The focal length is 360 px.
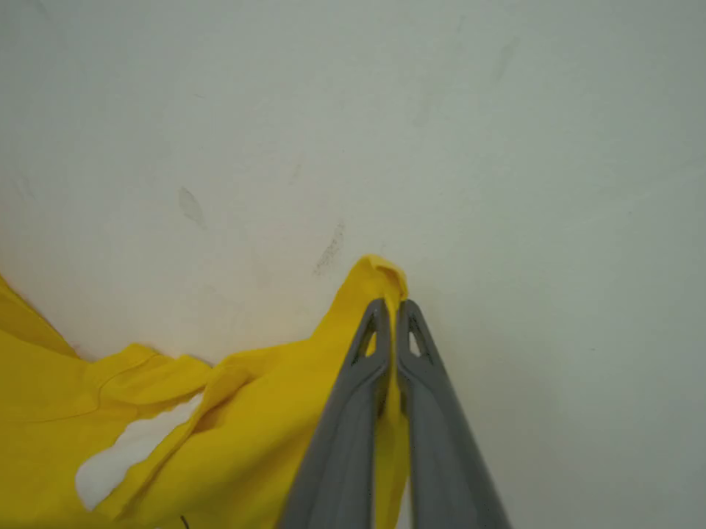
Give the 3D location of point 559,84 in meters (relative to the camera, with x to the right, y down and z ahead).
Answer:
(0.054, -0.048, 0.090)

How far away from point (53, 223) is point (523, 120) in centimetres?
19.0

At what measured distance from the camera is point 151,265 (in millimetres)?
159

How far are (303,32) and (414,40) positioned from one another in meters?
0.037

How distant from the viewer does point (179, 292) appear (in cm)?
16.1

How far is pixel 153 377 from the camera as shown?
185 mm

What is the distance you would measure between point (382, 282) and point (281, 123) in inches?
2.52

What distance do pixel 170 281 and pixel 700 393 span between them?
0.669 ft

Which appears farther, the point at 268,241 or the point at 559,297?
the point at 268,241

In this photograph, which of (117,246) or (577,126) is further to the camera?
(117,246)

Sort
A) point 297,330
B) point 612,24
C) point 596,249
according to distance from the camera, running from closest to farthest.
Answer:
point 612,24 → point 596,249 → point 297,330

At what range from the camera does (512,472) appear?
0.151 metres

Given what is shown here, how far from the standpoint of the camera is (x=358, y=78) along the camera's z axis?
106 millimetres

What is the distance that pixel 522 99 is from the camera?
9.4 centimetres

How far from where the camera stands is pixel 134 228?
15.5 cm

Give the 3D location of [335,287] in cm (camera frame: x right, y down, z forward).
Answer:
(-0.6, 0.9, 13.7)

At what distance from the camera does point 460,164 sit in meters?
0.106
